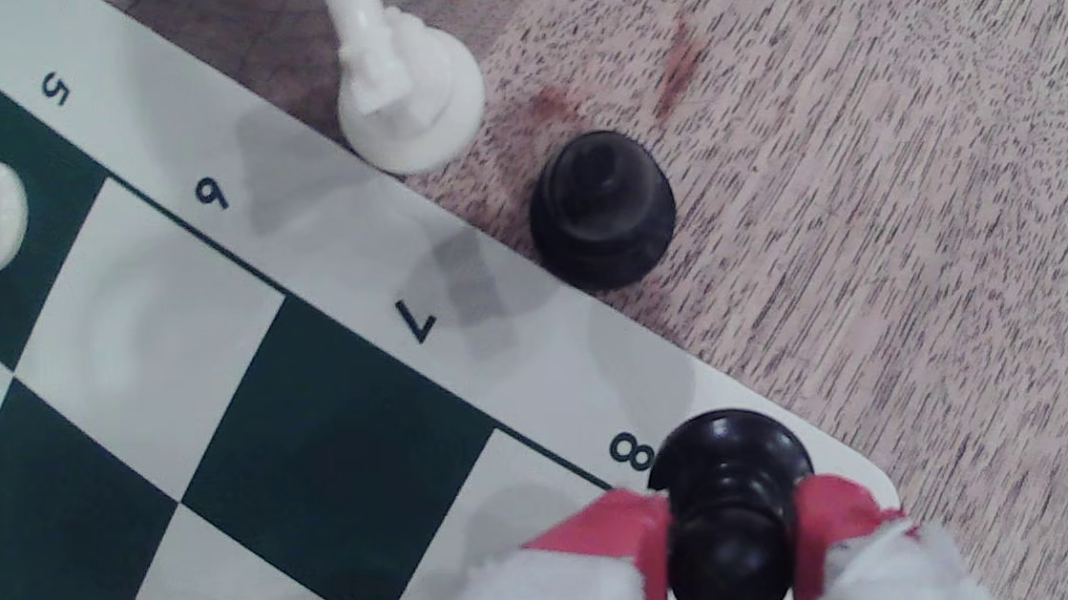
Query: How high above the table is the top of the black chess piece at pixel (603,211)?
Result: 36 mm.
